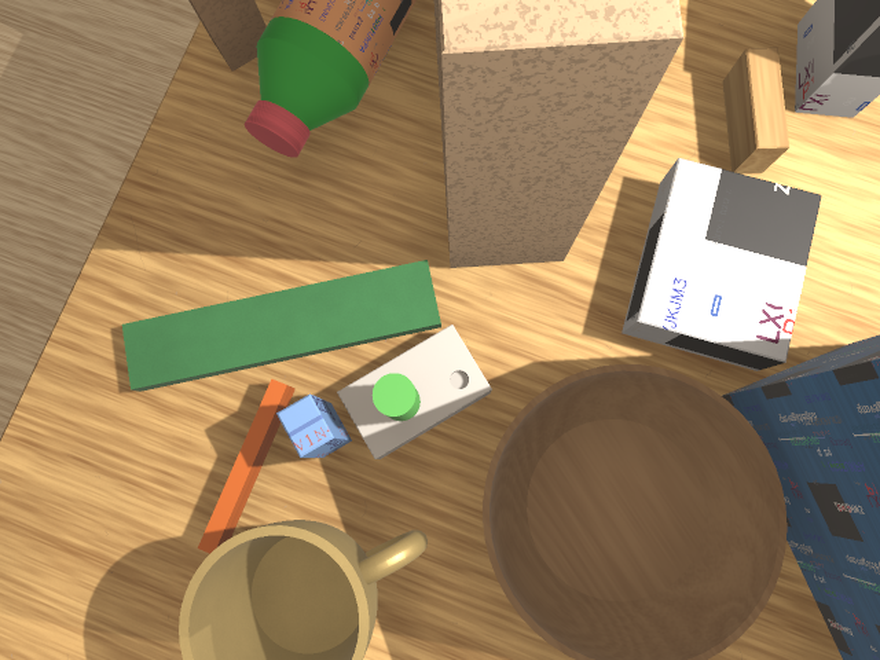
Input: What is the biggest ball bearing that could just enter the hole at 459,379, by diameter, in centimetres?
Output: Roughly 0.9 centimetres
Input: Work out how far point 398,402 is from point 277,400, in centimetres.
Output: Roughly 7.7 centimetres
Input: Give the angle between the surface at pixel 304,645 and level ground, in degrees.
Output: Roughly 1°
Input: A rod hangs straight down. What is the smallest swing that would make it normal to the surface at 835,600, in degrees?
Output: Roughly 90°
